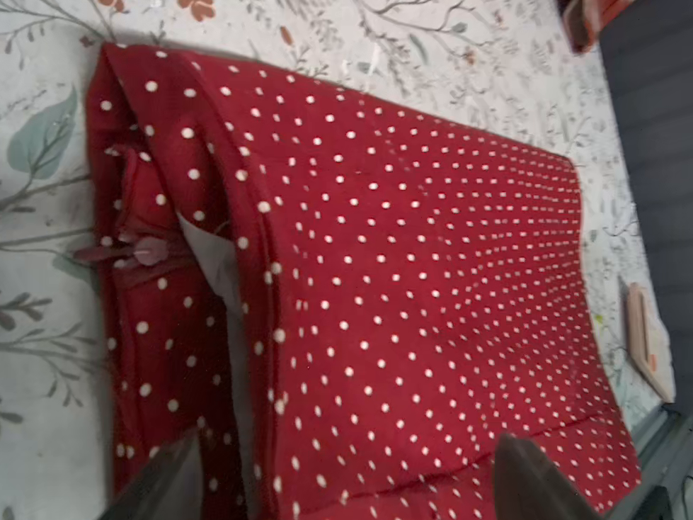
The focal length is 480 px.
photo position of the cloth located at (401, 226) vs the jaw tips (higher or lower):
higher
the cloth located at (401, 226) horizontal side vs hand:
right
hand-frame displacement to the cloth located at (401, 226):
right by 3.1 cm, then down by 3.4 cm, then forward by 14.6 cm
